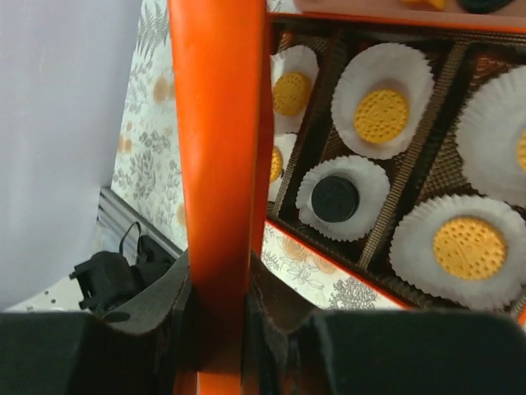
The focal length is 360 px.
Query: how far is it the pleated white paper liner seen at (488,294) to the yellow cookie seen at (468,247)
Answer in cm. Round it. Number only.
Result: 4
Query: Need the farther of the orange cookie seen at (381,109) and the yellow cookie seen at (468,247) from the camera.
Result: orange cookie
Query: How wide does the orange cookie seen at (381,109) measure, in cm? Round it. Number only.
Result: 5
